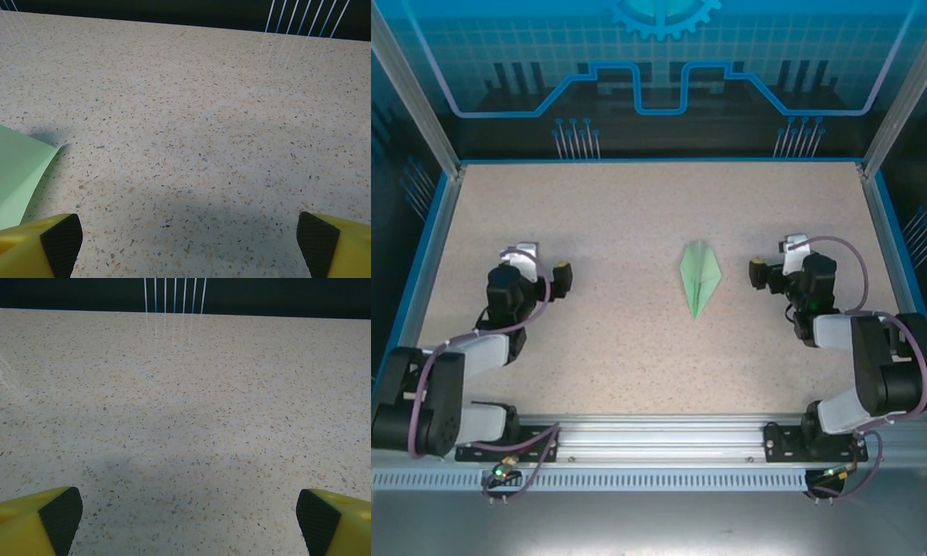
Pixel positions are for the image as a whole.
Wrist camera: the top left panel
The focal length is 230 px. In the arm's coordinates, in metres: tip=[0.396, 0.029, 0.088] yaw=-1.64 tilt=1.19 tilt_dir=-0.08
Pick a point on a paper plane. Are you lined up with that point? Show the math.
Paper plane: at (17, 167)
Going straight down, the gripper lands at: (187, 270)
Offset right in the image ≈ -0.150 m
Offset up in the image ≈ 0.079 m
Image right, in the arm's axes = (cos(yaw), sin(yaw)) = (cos(-1.64), sin(-1.64)) = (-0.069, -0.998)
Image up, in the arm's axes = (-sin(yaw), cos(yaw)) = (0.998, -0.069)
Move = offset right × image right + offset up × image up = -0.150 × (-0.069, -0.998) + 0.079 × (0.998, -0.069) = (0.089, 0.144) m
New position = tip + move = (0.396, 0.029) + (0.089, 0.144) = (0.485, 0.173) m
Distance to move = √(0.089² + 0.144²) = 0.169 m
Lined up (within 0.02 m)? 0.169 ≥ 0.02, so no
